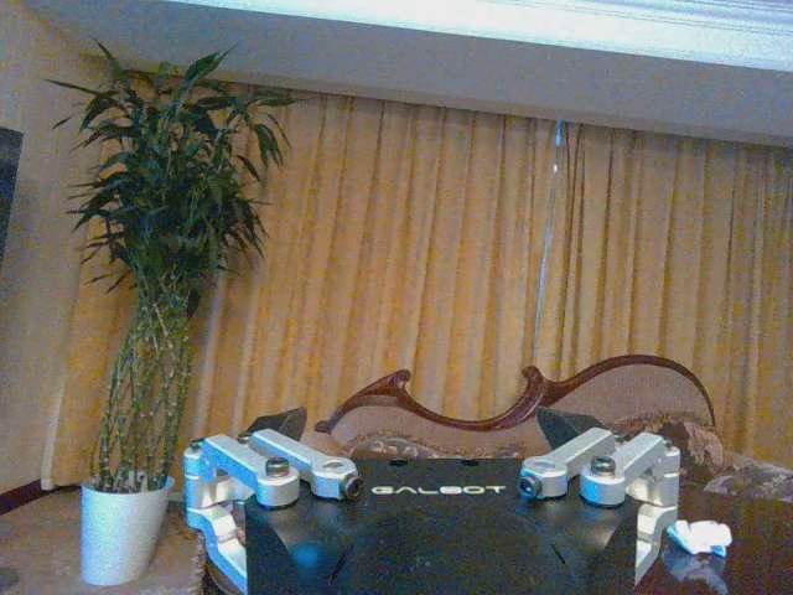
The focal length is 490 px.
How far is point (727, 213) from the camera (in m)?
2.697
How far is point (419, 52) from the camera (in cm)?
211.8
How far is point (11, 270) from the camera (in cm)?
217.2
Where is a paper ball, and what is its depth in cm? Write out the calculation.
Position in the image: (700, 537)
Edges: (697, 555), (700, 520)
Size in the image = √((700 - 697)² + (555 - 520)²) = 35 px
Actual size ≈ 4.0 cm
Depth = focal length × actual size / size in the image = 490 × 4.0 / 35 = 56.0 cm
